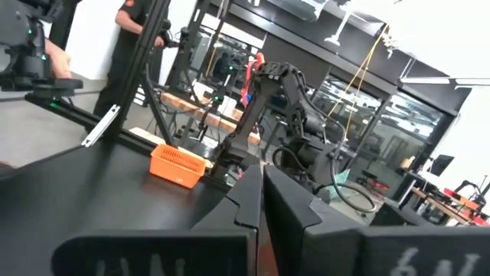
longest side of the orange basket at (178, 165):
14.5cm
depth of the orange basket at (178, 165):
68.2cm
